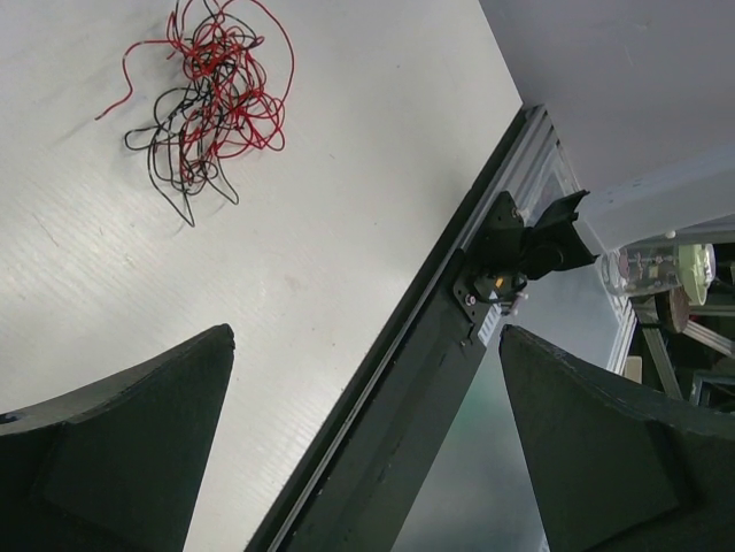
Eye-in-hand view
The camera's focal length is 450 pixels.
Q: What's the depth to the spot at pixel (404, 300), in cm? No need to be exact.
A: 51 centimetres
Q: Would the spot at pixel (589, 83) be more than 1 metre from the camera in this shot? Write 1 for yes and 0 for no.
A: 0
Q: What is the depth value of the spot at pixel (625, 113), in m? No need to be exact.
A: 0.70 metres
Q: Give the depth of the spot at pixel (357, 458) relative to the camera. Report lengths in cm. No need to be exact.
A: 45 centimetres
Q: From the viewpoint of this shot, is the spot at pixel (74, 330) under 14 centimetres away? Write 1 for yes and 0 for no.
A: 0
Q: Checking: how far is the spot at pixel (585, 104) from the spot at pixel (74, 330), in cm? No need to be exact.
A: 75 centimetres
